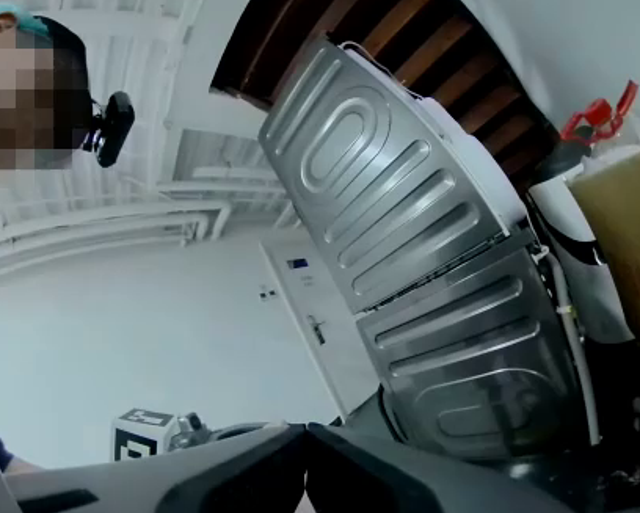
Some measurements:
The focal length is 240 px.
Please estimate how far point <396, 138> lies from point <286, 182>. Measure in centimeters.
42.5 cm.
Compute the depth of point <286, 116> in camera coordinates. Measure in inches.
32.8 in.
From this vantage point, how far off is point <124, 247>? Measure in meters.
1.708 m.
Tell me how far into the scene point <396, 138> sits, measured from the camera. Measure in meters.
0.576 m.
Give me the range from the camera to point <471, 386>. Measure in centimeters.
47.2 cm.
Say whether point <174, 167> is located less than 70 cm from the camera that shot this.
No.
